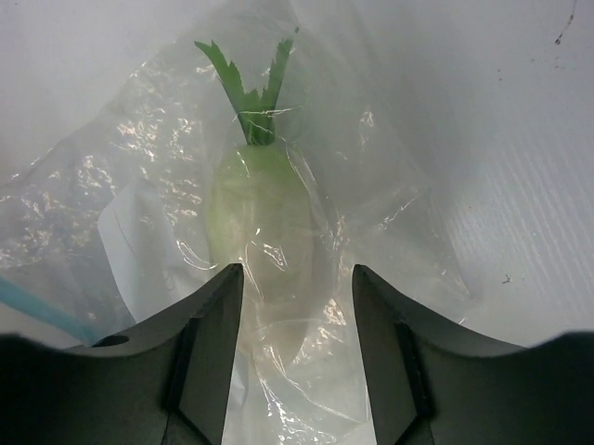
point (413, 144) depth from viewpoint - 7.8 in
nearest pick (point (219, 366), point (240, 413)) - point (219, 366)
farther from camera (point (250, 200) vs point (47, 33)) - point (47, 33)
point (253, 331) z distance from camera - 8.6 in
